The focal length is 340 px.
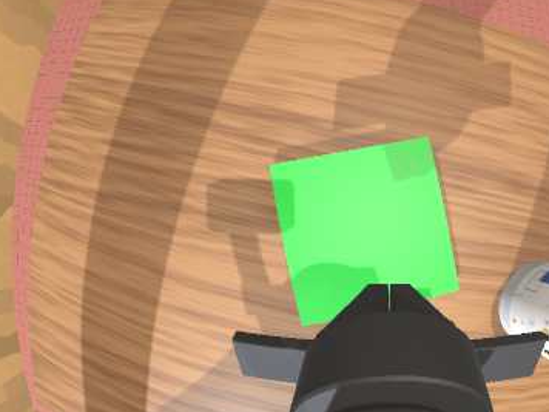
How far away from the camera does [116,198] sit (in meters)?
0.234

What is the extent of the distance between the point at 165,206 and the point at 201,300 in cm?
6.7

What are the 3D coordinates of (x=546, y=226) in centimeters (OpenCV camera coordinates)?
(19.0, 2.2, 18.6)

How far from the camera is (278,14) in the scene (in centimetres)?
21.8

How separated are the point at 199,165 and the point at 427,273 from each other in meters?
0.162

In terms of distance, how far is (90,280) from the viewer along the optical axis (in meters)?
0.238

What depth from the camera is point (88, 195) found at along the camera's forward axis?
0.784 feet

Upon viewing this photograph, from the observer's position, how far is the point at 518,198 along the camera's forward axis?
0.624 feet

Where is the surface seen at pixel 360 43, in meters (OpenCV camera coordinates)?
(0.056, -0.111, 0.209)

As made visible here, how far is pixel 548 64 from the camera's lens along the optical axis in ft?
0.605

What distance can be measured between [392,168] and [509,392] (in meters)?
0.199

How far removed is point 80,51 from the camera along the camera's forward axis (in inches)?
9.65

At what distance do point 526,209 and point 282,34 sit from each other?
0.703 ft

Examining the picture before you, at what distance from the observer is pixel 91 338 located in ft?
0.783

